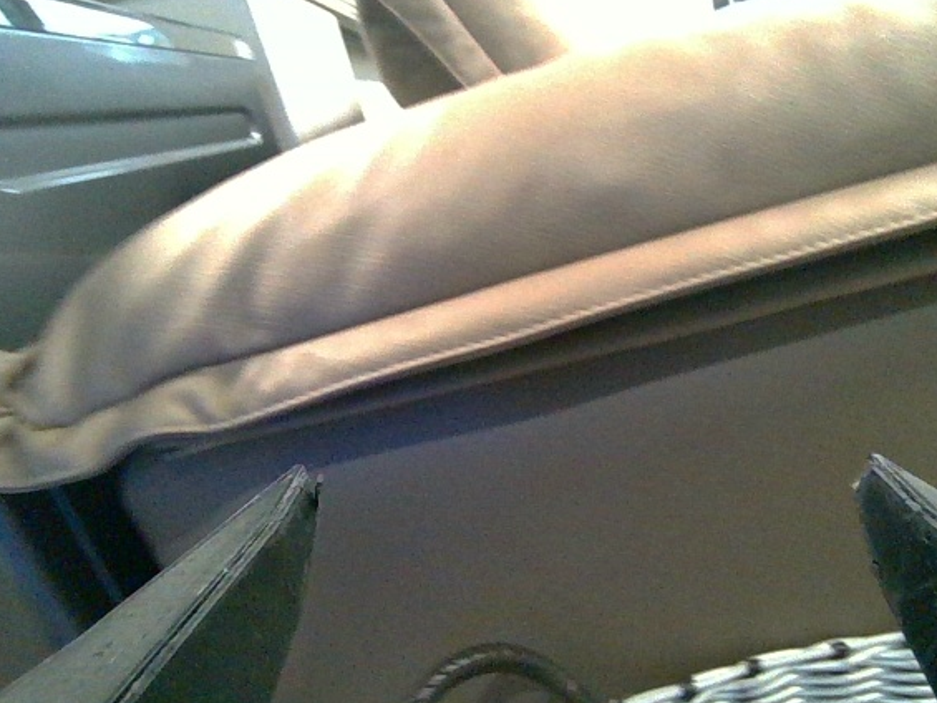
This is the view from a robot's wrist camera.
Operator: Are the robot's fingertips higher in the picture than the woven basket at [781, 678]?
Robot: Yes.
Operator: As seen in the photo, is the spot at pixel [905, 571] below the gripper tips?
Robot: Yes.
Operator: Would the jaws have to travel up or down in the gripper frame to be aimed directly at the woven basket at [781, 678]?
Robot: Shift down.
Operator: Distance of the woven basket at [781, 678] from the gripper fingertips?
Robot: About 30.0 cm from the woven basket at [781, 678].
